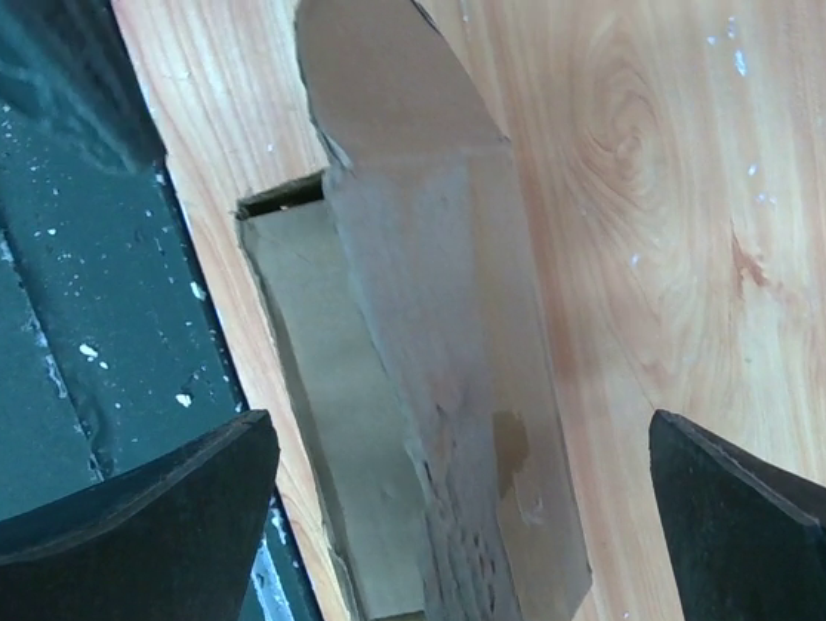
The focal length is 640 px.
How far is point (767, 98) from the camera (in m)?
0.230
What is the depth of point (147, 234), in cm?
23.4
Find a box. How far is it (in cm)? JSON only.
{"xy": [401, 303], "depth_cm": 10.0}
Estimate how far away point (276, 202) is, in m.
0.136
